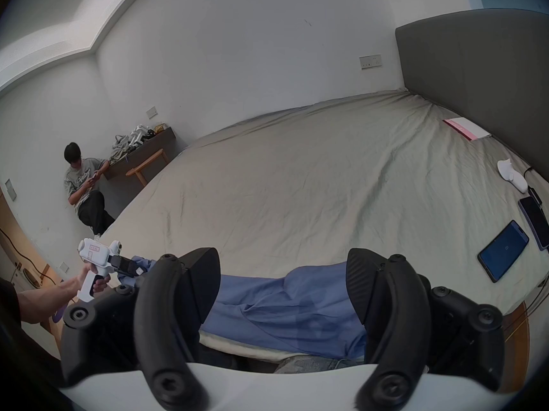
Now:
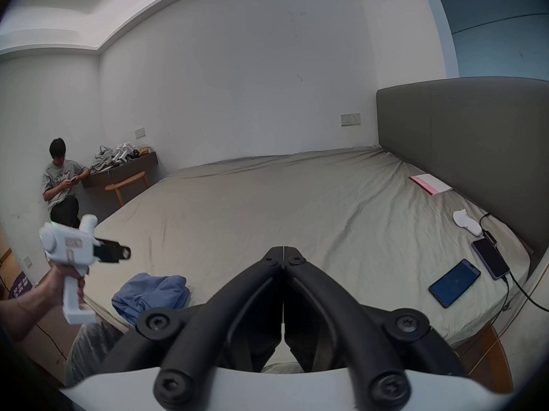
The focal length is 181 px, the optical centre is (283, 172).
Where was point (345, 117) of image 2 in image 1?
[364, 60]
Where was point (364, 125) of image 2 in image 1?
[386, 67]
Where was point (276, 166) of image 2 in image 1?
[295, 118]
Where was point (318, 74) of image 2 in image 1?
[327, 17]
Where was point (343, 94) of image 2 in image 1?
[359, 35]
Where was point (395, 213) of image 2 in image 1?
[434, 160]
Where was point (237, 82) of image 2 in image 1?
[241, 38]
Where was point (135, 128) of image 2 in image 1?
[146, 109]
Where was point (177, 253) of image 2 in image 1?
[195, 225]
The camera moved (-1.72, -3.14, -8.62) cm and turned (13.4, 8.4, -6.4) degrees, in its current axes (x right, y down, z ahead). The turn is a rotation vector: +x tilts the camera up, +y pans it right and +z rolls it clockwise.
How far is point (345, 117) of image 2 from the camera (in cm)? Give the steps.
Same point in image 1: (364, 60)
Lens distortion: too large to triangulate
Depth ≈ 144.4 cm
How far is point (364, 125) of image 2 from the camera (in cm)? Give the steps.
Same point in image 1: (386, 67)
Lens distortion: too large to triangulate
Depth ≈ 145.0 cm
